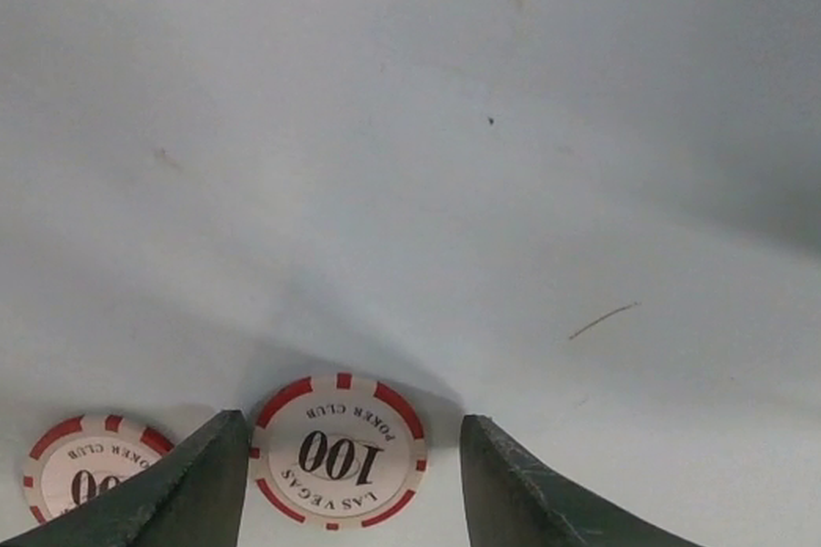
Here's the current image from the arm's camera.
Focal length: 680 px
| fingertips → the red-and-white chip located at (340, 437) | 0.005 meters. |
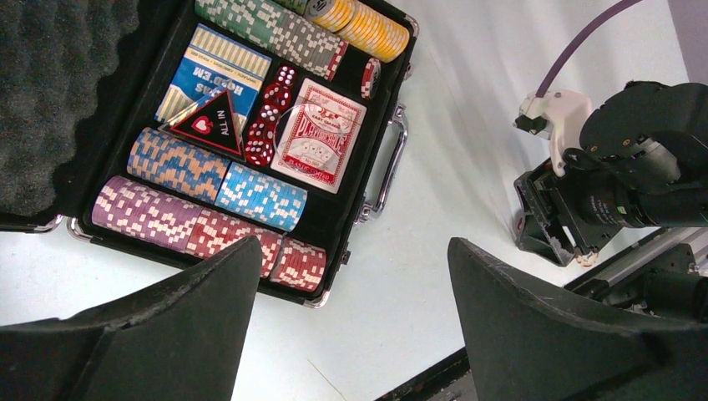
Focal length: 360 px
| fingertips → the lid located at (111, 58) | 0.240 meters. |
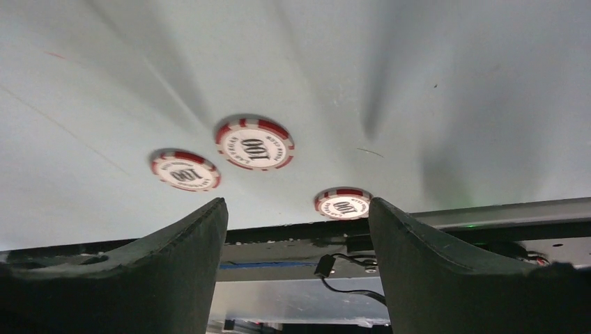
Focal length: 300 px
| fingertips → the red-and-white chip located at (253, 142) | 0.037 meters. |
